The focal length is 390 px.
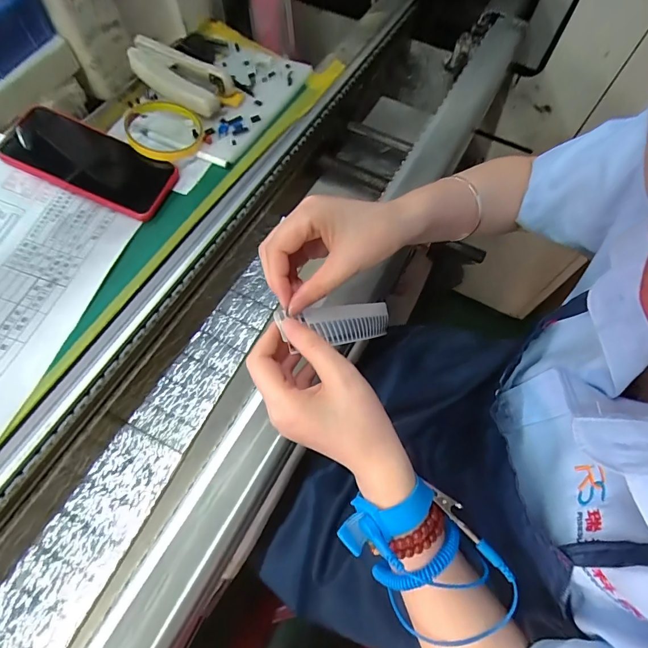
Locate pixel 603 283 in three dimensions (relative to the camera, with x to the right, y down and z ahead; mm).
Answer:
(138, -20, 194)

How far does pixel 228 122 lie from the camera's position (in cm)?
45.6

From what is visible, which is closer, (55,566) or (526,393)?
(526,393)

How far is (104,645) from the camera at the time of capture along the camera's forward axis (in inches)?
10.34

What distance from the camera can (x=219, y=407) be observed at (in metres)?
0.442

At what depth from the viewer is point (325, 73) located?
1.679ft

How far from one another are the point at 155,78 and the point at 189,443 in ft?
1.329

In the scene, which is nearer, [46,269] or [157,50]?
[46,269]

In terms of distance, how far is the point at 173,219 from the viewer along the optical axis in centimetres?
42.4

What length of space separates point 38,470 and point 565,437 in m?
0.407

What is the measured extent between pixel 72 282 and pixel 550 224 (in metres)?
0.449

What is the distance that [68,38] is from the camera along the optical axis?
49.1 cm

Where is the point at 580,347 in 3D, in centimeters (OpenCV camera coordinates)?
(17.0, 1.5, 26.2)

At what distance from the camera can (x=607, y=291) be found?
194 mm

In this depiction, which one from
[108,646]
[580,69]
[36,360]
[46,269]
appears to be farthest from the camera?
[580,69]

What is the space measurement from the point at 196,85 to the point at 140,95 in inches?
3.96

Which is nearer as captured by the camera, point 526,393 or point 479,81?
point 526,393

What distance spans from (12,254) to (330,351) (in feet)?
1.101

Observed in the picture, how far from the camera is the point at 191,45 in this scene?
18.03 inches

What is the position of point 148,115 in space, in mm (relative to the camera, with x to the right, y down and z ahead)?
(-201, -239, 453)

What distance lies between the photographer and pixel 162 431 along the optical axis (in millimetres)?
426

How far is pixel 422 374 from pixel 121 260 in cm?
36.0

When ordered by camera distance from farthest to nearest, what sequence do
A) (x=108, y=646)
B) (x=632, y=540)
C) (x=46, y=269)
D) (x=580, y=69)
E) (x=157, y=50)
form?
1. (x=580, y=69)
2. (x=157, y=50)
3. (x=46, y=269)
4. (x=108, y=646)
5. (x=632, y=540)
